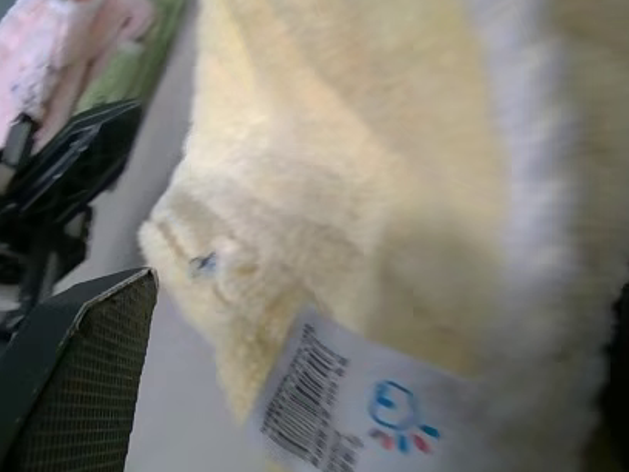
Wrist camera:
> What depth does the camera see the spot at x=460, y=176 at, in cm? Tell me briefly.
Estimated at 8.1 centimeters.
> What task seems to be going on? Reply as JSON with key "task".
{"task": "handling a pale yellow cloth"}
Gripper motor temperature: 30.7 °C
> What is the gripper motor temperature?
30.7 °C
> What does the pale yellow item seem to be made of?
It seems to be made of soft, fluffy fabric, like terry cloth.
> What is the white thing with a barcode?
a label tag
